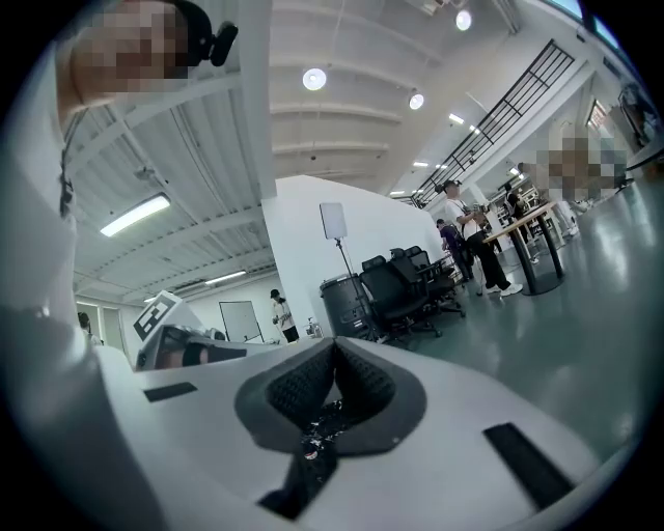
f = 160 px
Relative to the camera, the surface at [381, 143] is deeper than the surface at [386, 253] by 2.81 metres.
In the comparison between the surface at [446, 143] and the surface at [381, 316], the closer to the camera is the surface at [381, 316].
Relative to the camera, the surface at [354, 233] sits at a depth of 2.90 metres.
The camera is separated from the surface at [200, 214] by 1.99 metres.
